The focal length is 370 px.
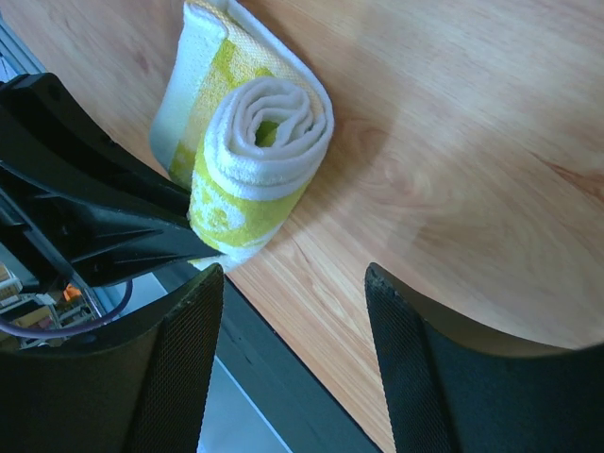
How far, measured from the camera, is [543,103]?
0.323ft

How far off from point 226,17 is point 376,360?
0.587 ft

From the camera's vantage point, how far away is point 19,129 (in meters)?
0.155

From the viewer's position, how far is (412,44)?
11.7 centimetres

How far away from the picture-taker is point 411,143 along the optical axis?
131 mm

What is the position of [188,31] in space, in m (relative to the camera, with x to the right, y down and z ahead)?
(-0.048, -0.084, 0.158)

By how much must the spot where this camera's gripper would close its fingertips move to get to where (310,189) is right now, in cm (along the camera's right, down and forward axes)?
(0.7, -3.8, 3.0)

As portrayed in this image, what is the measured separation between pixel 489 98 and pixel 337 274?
11.0cm

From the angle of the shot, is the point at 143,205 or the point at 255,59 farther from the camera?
the point at 143,205

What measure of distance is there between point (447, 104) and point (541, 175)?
35 mm

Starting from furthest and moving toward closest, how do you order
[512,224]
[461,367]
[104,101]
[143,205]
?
1. [104,101]
2. [143,205]
3. [512,224]
4. [461,367]

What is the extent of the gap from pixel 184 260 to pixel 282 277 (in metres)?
0.061

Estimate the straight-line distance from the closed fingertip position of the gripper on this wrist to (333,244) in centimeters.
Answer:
4.0

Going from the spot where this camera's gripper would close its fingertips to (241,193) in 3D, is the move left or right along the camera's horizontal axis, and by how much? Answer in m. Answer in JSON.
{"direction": "left", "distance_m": 0.022}

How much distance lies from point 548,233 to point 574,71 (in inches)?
1.82

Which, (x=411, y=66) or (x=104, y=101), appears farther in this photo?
(x=104, y=101)

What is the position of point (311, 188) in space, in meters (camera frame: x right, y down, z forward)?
(0.007, -0.018, 0.178)

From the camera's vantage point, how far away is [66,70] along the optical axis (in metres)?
0.365

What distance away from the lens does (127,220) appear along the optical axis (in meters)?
0.187

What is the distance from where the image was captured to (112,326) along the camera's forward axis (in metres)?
0.086

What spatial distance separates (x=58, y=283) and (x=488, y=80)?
0.711 ft

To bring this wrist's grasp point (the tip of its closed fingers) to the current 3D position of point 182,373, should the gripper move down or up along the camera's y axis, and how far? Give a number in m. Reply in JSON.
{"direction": "down", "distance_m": 0.019}

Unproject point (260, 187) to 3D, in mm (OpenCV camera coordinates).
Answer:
(-14, -15, 144)

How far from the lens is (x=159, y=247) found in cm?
20.1

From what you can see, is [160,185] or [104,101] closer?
[160,185]

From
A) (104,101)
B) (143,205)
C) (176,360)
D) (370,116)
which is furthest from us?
(104,101)

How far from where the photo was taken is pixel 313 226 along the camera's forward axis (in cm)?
18.8
